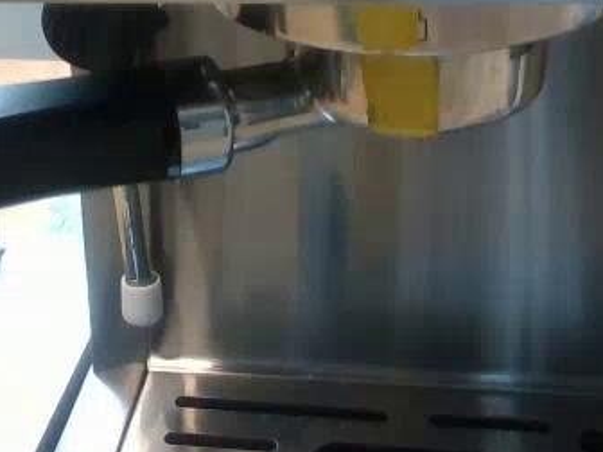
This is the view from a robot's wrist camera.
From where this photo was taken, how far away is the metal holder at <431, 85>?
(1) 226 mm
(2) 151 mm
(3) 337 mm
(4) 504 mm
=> (1) 226 mm
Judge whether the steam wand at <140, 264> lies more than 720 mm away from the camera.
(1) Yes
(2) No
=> (2) No
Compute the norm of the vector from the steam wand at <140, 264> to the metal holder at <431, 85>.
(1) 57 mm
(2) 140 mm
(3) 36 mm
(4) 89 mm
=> (2) 140 mm
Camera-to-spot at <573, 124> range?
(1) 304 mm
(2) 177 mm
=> (1) 304 mm
